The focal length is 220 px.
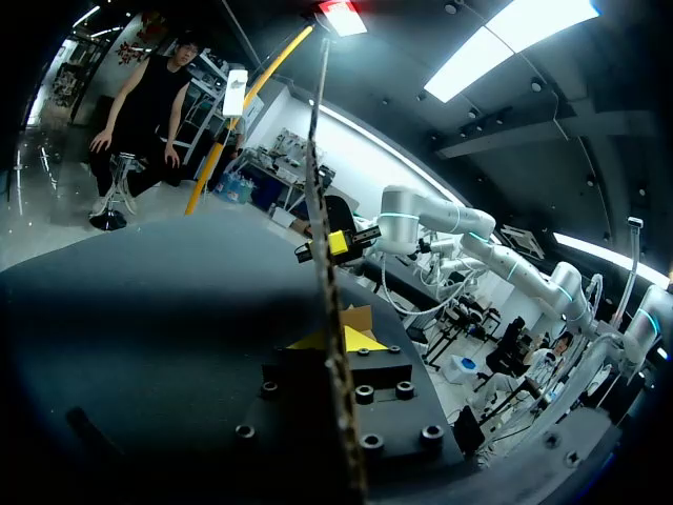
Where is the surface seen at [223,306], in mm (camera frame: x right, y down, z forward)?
(-169, 88, 288)

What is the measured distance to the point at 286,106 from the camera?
172.60 inches

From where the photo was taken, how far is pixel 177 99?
953 millimetres

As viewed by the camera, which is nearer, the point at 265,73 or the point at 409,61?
the point at 265,73

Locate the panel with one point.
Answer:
(324, 210)

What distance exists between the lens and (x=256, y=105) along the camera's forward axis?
11.391 ft

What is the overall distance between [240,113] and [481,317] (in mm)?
2608

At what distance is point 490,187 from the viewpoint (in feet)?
14.192

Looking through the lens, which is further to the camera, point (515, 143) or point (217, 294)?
point (515, 143)

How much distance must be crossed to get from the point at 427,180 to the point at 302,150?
3.006 metres

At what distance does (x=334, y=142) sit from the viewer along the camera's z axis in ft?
15.145

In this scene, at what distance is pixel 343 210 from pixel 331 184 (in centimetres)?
461.1

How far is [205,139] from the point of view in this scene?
2868 millimetres

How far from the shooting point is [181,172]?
8.301ft

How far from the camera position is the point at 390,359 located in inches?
3.01

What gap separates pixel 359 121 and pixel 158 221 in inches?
185.60

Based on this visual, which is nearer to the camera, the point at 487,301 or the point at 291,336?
the point at 291,336

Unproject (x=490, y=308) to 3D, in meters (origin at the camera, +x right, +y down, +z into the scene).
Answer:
(4.241, 1.725, 4.962)
